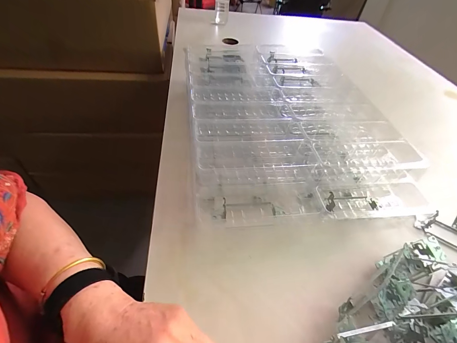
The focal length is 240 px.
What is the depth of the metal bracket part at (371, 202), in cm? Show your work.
Endpoints: (325, 205), (377, 205)
Actual span ≈ 7.6 cm
Span in pixels = 377 − 325 = 52 px
Depth = focal length × actual span ÷ span in pixels = 240 × 7.6 ÷ 52 = 35.1 cm
